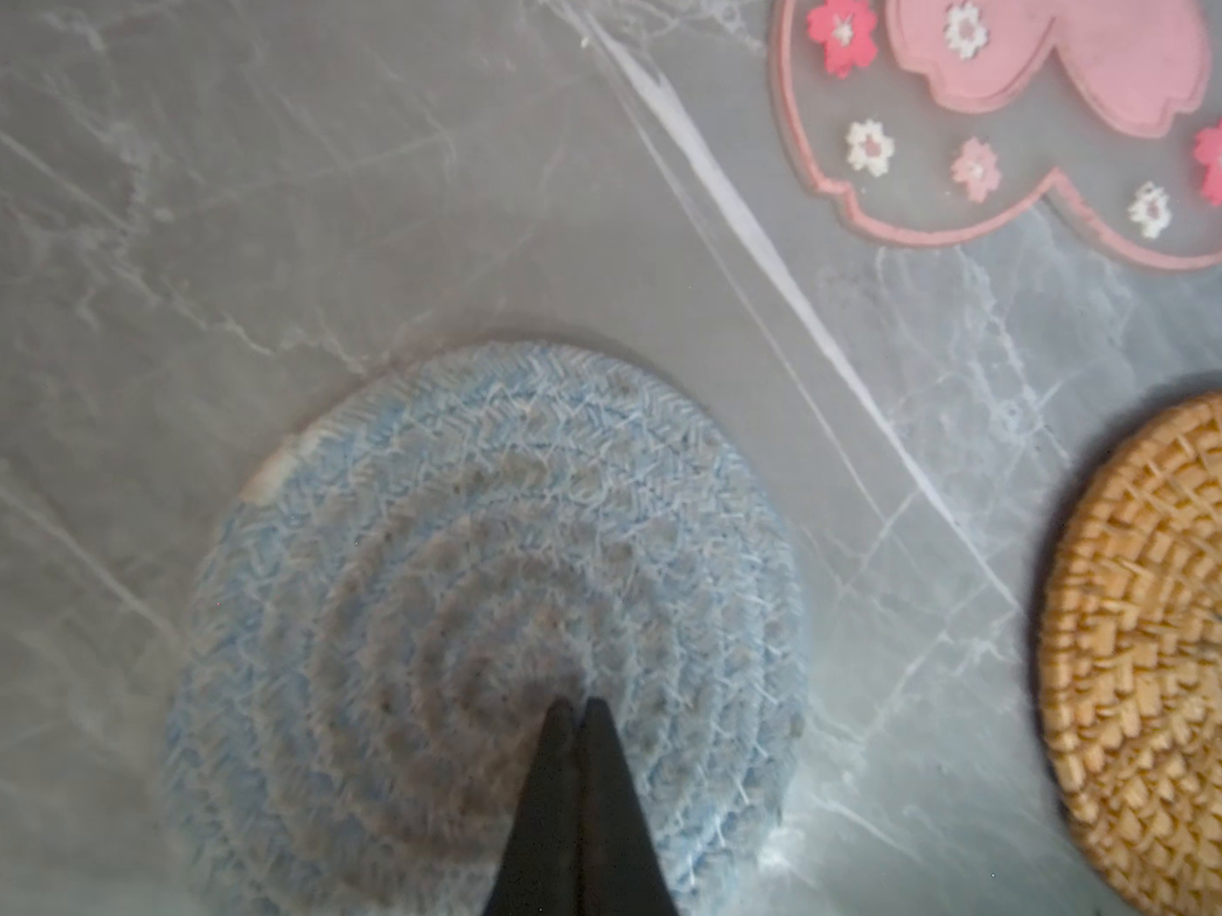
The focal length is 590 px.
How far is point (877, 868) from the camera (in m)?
0.11
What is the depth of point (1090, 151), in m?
0.12
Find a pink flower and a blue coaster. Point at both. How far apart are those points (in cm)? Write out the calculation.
Pink flower: at (841, 24), depth ~ 11.3 cm
Blue coaster: at (515, 537), depth ~ 10.3 cm
Offset across the image ~ 10.9 cm
Depth offset = 11.3 - 10.3 = 1.0 cm
Straight-line distance = sqrt(offset across the image**2 + depth offset**2) = sqrt(10.9**2 + 1.0**2) = 10.9 cm
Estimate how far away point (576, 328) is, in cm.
10.6
